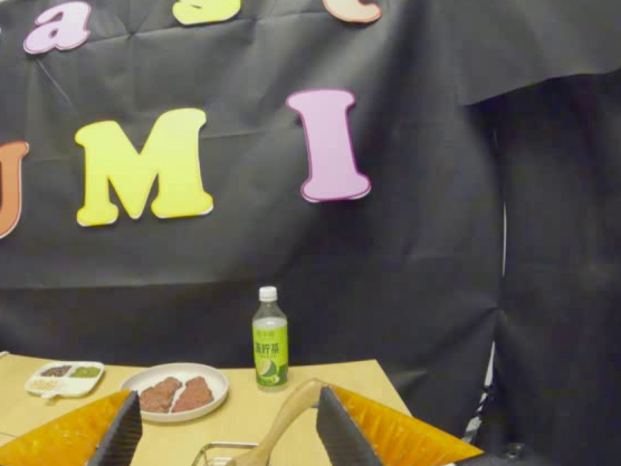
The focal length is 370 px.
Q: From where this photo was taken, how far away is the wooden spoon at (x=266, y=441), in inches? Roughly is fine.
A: About 11 in.
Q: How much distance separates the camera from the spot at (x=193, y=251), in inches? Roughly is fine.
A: About 31 in.
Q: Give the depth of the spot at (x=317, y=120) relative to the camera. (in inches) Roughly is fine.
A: About 32 in.
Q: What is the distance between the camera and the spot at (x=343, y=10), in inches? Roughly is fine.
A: About 33 in.
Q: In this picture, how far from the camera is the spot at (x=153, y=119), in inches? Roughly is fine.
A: About 31 in.
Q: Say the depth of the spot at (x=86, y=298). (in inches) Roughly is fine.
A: About 29 in.
